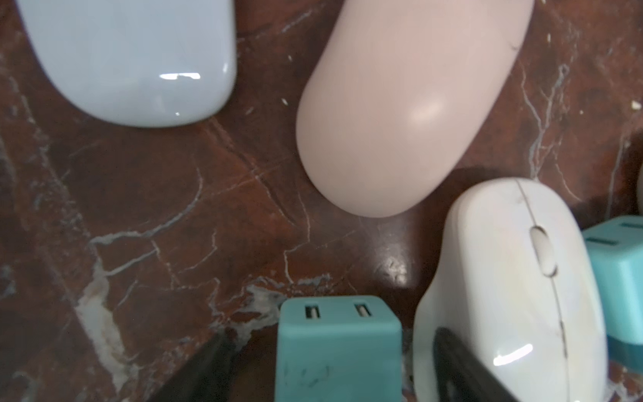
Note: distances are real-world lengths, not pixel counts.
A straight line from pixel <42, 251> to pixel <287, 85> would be 10.2 centimetres long.
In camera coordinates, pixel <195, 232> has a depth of 9.9 centimetres.
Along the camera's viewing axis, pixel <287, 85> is 9.8 centimetres out.
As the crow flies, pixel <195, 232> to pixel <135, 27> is 6.2 centimetres.
